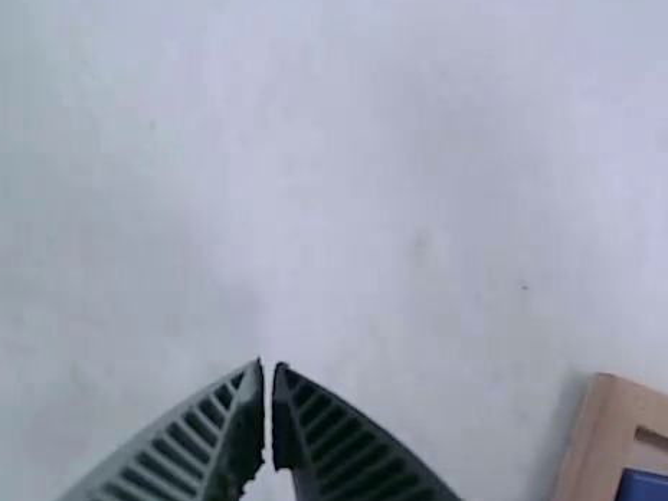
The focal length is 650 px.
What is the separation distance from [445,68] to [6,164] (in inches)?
4.00

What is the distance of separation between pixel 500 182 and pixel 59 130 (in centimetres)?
10.1

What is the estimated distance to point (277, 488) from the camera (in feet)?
0.47

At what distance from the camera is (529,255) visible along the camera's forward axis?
159 mm

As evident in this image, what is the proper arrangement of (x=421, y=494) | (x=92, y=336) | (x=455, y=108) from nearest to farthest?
(x=421, y=494), (x=92, y=336), (x=455, y=108)

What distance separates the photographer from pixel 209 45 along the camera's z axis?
147 millimetres

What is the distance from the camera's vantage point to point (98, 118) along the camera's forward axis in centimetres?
14.1

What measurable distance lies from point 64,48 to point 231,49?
0.04m

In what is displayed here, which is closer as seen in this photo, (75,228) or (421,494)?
(421,494)

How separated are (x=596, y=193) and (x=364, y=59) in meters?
0.06

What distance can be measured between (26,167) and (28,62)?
23mm

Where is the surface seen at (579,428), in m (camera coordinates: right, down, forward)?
(0.057, 0.041, 0.156)

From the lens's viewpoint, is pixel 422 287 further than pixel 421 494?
Yes

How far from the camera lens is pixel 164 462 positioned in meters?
0.10

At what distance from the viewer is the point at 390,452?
0.10 metres

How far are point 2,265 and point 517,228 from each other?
11.6 cm

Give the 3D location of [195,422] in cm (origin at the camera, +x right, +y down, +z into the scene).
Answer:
(-2.3, 2.9, 10.9)

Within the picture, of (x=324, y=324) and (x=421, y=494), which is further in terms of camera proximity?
(x=324, y=324)

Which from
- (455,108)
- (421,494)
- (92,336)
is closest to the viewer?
(421,494)

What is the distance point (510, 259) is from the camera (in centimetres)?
15.8

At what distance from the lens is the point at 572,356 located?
0.16 meters

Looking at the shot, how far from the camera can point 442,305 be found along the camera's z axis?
0.15 m

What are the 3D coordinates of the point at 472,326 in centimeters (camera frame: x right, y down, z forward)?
(3.2, 1.8, 15.5)
